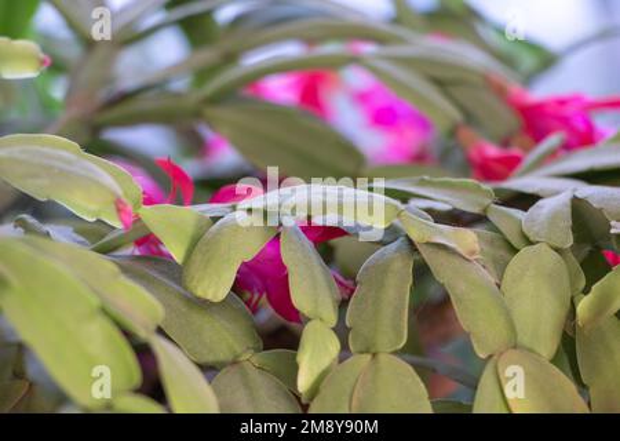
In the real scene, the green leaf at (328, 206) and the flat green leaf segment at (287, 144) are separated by 6.0 inches, point to point.
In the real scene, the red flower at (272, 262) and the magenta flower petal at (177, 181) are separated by 1.4 inches, point to point.
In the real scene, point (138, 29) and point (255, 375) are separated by 8.9 inches, point to point.
